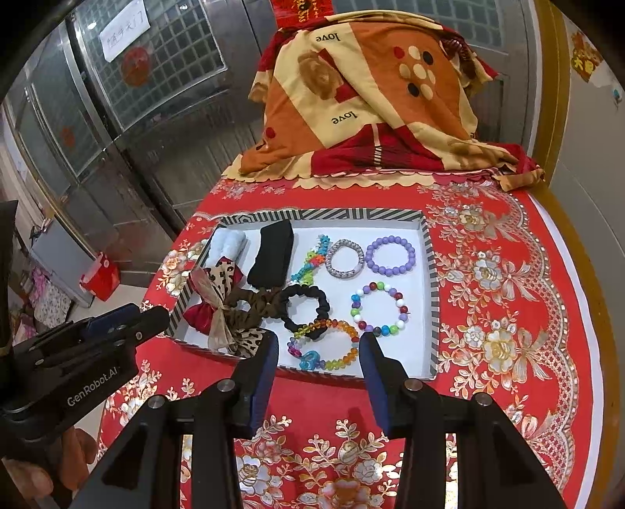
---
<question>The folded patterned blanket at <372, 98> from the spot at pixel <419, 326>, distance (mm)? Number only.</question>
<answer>469</answer>
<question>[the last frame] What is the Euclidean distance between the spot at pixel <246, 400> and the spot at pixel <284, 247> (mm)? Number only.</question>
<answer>270</answer>
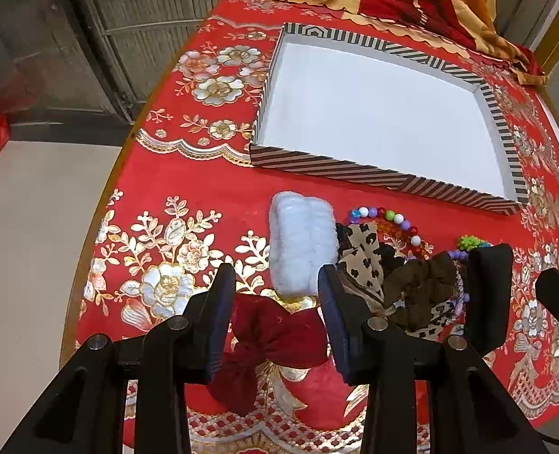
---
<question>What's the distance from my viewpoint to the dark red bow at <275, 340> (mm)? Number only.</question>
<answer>195</answer>
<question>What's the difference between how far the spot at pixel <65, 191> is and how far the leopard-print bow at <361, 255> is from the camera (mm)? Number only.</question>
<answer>946</answer>
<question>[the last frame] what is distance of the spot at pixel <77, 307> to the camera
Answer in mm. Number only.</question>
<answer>200</answer>
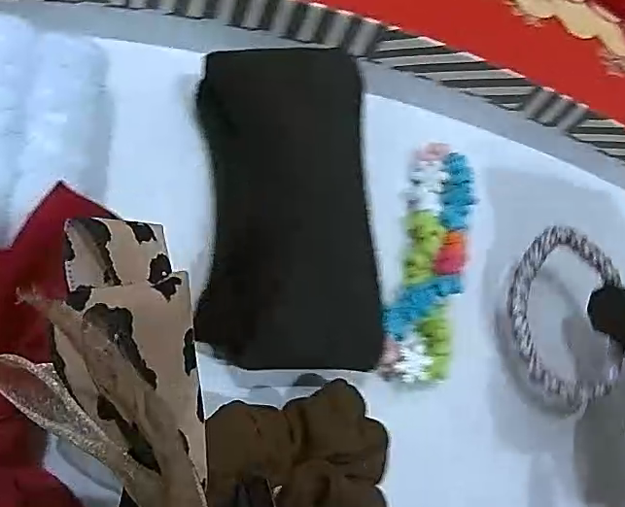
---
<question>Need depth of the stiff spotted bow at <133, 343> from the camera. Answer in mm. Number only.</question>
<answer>97</answer>
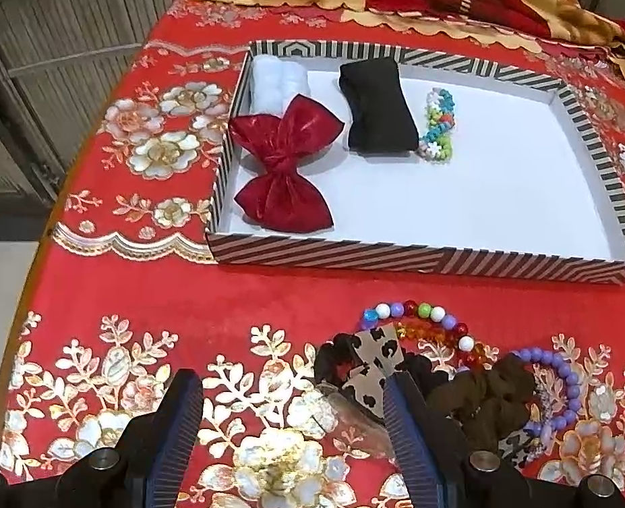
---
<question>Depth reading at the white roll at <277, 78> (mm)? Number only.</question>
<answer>324</answer>
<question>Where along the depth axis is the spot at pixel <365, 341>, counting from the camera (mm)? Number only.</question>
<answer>209</answer>
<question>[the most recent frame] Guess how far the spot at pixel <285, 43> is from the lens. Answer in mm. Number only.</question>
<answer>360</answer>
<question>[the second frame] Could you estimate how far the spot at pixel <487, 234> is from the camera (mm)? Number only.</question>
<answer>251</answer>
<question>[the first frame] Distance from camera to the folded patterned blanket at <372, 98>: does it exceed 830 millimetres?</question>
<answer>no</answer>
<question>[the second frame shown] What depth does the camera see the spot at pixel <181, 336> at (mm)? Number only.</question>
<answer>75</answer>
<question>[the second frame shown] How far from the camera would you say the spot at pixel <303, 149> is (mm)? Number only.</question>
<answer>271</answer>
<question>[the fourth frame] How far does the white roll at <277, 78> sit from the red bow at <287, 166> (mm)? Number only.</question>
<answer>92</answer>
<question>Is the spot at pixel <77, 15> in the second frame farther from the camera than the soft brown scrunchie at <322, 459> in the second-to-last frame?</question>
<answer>yes</answer>
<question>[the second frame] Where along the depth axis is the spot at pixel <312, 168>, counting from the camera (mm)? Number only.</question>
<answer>244</answer>
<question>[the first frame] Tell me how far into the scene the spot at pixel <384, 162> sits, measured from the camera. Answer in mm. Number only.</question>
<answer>430</answer>
